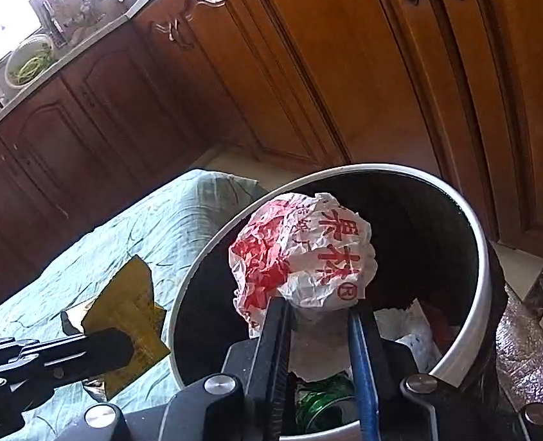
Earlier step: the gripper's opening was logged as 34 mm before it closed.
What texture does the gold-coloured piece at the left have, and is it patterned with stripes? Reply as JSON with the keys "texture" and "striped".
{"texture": "crinkled", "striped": false}
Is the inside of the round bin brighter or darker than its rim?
darker
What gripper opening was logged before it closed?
34 mm
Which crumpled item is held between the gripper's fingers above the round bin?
a red and white crumpled wrapper
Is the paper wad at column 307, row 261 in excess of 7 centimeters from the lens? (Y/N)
Y
